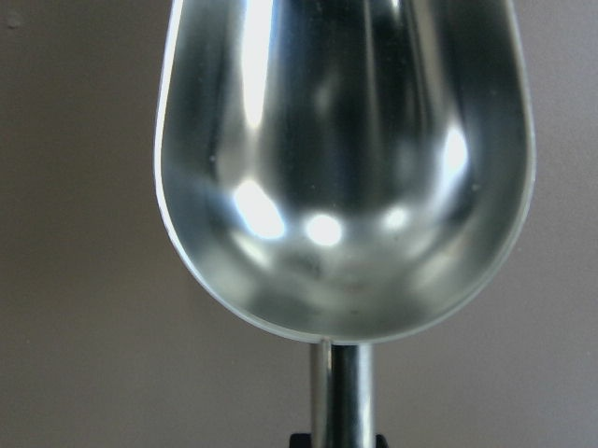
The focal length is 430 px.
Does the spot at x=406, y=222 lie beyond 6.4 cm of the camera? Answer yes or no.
Yes.
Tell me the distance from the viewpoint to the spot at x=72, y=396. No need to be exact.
22 cm.
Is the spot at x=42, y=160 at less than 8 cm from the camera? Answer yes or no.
No.
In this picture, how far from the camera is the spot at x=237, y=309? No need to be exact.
12 cm.
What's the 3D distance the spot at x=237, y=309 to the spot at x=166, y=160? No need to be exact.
5 cm.
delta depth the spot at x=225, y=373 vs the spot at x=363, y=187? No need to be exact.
9 cm.
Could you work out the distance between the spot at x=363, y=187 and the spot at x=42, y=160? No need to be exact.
14 cm.
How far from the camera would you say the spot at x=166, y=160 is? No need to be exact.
13 cm.
